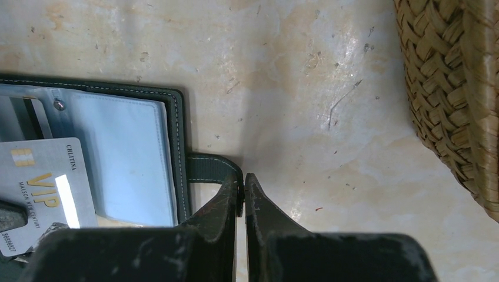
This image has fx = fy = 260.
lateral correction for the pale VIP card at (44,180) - Left 12 cm
